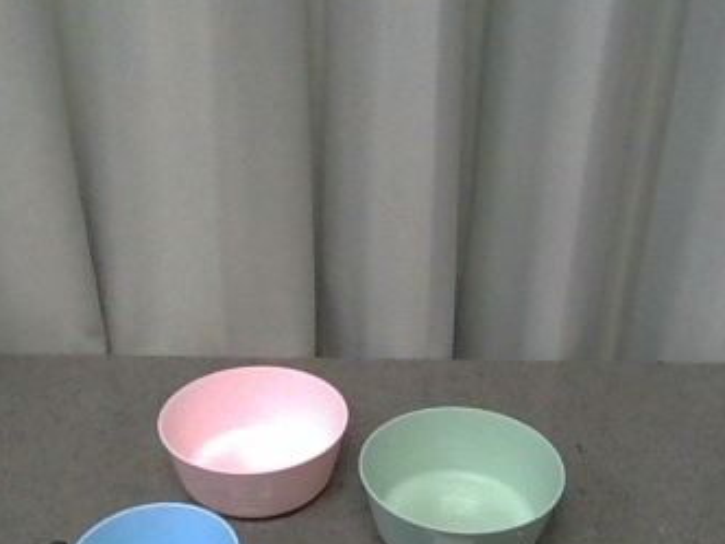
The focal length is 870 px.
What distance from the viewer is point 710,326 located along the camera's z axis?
723mm

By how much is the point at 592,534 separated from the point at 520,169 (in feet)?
0.95

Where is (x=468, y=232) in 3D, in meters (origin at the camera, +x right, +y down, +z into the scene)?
(0.085, -0.030, 0.707)

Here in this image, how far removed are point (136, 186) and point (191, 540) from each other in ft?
1.08

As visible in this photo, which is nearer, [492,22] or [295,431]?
[295,431]

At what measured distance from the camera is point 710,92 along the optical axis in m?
0.66

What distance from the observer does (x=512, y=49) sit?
25.60 inches

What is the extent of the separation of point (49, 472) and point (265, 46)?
32.5 centimetres

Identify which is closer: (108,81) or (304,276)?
(108,81)

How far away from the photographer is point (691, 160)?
685 millimetres

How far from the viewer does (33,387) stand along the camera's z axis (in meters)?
0.67

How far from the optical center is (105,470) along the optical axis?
1.887ft

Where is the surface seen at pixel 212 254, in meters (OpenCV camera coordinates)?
(-0.117, -0.013, 0.682)

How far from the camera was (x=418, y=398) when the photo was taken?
66.7 cm

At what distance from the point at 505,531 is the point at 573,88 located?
33.3 centimetres

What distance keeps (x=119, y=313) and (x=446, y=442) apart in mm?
316

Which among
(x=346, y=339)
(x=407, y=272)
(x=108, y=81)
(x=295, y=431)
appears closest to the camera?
(x=295, y=431)

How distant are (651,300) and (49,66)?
0.51 metres

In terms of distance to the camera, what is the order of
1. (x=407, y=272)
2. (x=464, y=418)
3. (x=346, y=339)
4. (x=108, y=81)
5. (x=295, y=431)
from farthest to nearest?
(x=346, y=339) > (x=407, y=272) > (x=108, y=81) > (x=295, y=431) > (x=464, y=418)

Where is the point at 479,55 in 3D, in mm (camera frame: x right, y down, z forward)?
(84, -155, 651)

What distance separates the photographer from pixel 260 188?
0.65 meters

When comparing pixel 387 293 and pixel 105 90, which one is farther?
pixel 387 293

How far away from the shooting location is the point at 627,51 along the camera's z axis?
0.64m
